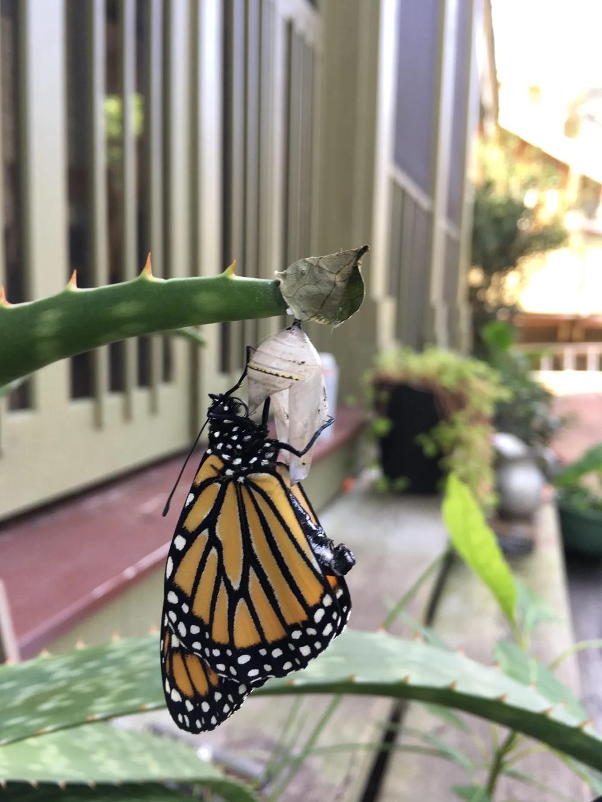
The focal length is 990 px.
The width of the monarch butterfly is 0.033 metres.
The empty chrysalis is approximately 0.013 metres in width.
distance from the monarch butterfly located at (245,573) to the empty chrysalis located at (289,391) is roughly 0.037 metres
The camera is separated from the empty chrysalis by 0.174 metres.
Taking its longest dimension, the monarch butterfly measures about 0.064 metres.
